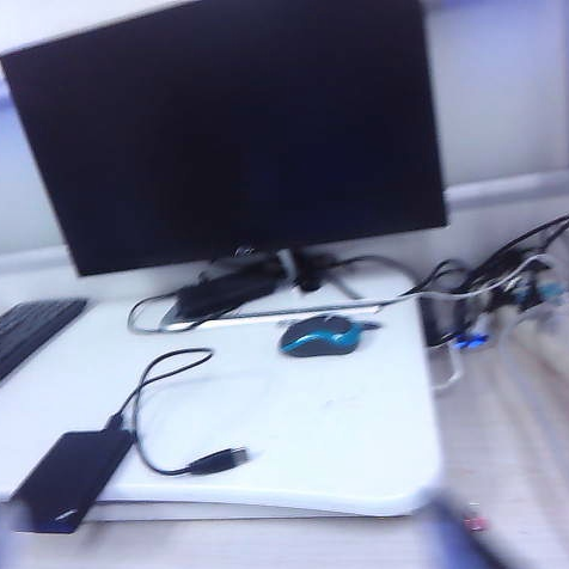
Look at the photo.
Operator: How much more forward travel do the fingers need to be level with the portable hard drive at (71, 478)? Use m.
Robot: 0.259 metres
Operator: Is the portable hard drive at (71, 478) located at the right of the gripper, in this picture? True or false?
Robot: false
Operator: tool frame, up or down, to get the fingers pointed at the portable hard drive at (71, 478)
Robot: down
